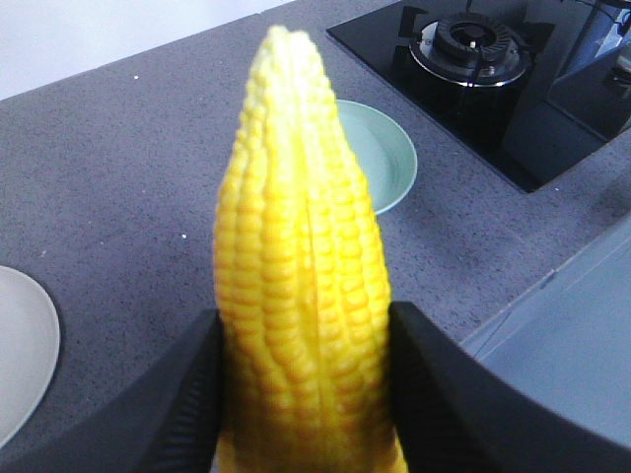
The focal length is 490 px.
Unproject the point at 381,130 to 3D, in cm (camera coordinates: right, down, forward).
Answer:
(9.6, -10.9, 62.3)

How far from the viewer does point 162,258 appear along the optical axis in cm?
51.5

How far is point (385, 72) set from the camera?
0.72m

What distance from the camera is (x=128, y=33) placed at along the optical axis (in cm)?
69.3

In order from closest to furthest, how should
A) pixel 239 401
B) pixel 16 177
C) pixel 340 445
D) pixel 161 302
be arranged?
pixel 239 401 → pixel 340 445 → pixel 161 302 → pixel 16 177

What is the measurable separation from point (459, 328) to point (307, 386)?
42.6 cm

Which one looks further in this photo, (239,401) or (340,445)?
(340,445)

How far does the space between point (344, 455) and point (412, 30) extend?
77.3cm

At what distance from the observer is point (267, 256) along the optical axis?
9.8 cm

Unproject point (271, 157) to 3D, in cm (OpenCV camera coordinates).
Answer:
(-0.7, -1.2, 10.0)

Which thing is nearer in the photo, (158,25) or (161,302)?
(161,302)

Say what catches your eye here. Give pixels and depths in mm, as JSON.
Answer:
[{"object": "burner", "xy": [472, 41], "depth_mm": 724}, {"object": "cob", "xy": [301, 227], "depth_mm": 99}]

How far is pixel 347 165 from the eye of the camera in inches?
4.18

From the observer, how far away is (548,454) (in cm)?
6.3

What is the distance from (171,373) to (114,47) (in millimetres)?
708

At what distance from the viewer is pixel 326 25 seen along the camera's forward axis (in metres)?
0.79

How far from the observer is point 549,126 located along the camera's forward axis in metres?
0.67

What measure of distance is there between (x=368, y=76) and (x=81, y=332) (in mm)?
505
